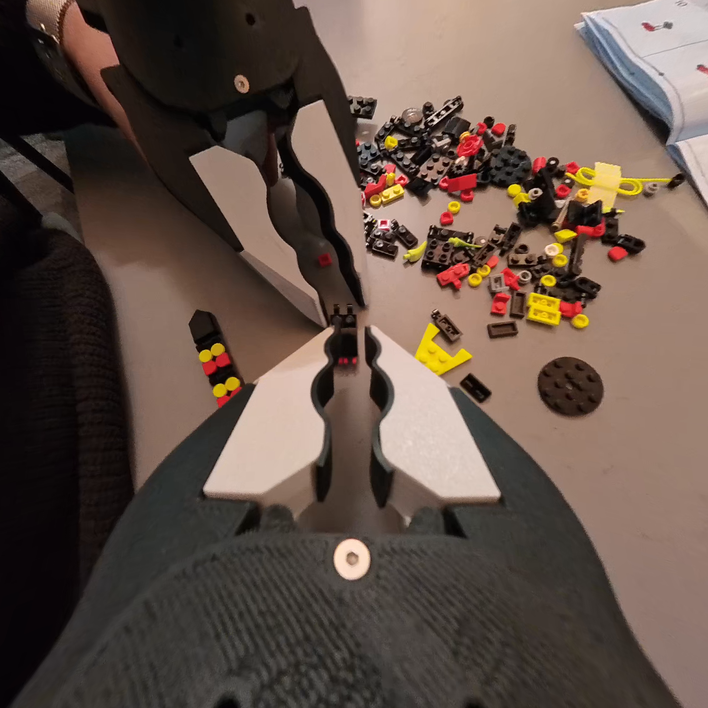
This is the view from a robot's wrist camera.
<question>Does point 92,328 appear closer to the camera than the blue instruction booklet at 651,57 in this picture? True or false?</question>
<answer>True.</answer>
<question>What's the distance between point 422,325 and the blue instruction booklet at 651,57?</question>
<answer>My estimate is 24.9 cm.</answer>
<question>Which is closest to the camera between point 551,211 and point 389,73?</question>
<answer>That's point 551,211.</answer>
<question>How far are point 94,278 and point 92,328 from each other?</question>
<answer>approx 4.0 cm</answer>
<question>What distance separates point 389,73 from point 2,63?</question>
<answer>Around 25.1 cm.</answer>
